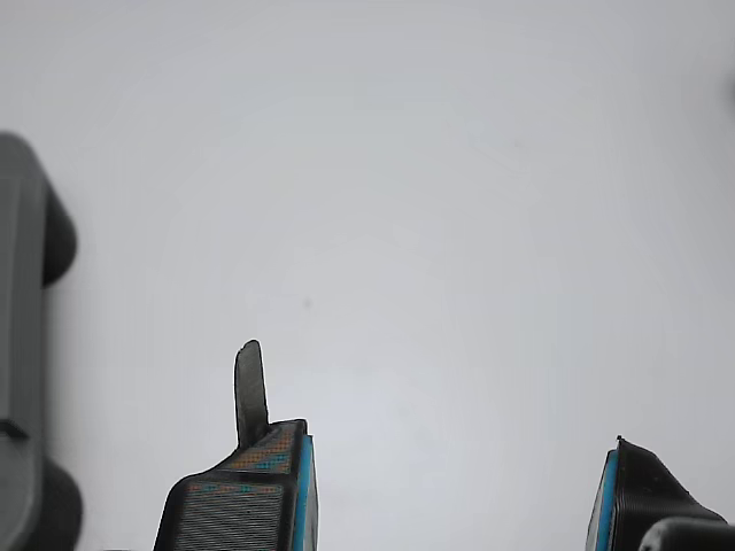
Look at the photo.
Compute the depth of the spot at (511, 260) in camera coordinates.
It's 12.7 inches away.
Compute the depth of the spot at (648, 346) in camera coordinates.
It's 12.1 inches away.
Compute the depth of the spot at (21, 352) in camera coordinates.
It's 9.3 inches away.
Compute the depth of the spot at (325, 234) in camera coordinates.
It's 12.8 inches away.
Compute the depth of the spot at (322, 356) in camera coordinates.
It's 11.9 inches away.
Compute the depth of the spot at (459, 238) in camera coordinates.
It's 12.8 inches away.
